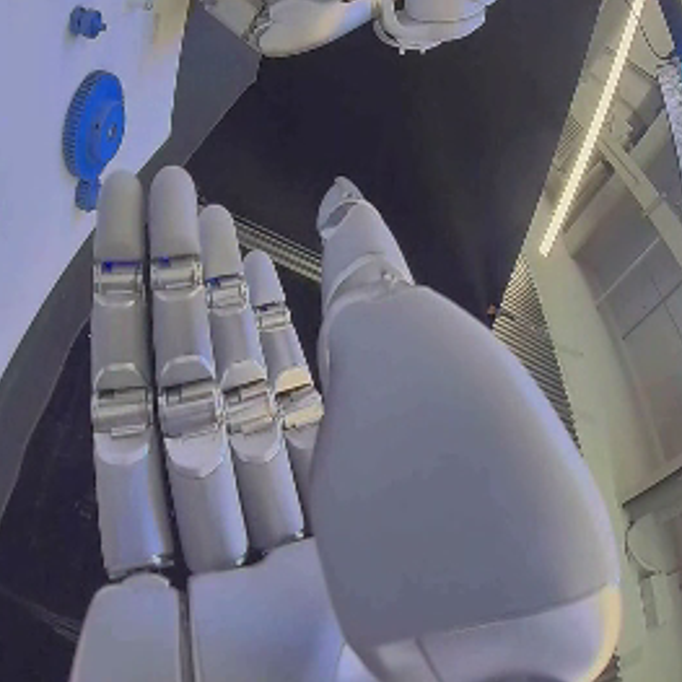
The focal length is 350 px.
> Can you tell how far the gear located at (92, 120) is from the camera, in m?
approximately 0.182m
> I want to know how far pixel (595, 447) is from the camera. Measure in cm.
approximately 148.7cm
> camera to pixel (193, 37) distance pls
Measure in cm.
approximately 31.2cm
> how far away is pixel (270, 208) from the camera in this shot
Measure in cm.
approximately 106.5cm
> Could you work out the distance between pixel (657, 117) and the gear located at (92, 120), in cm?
approximately 370.4cm
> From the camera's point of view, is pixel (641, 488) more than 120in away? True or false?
false
